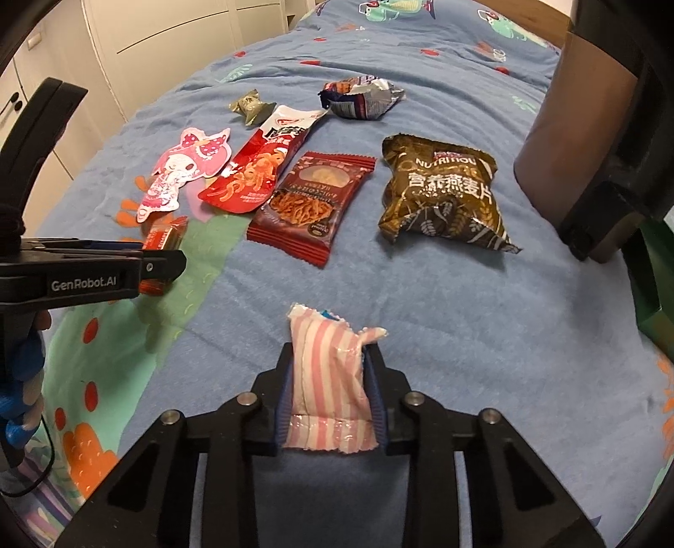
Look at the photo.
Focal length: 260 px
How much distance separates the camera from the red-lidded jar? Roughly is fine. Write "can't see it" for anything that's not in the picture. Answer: can't see it
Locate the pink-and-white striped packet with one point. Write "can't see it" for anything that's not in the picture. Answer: (329, 379)
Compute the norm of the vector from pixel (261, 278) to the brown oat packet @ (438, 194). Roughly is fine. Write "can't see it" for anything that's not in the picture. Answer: about 4 inches
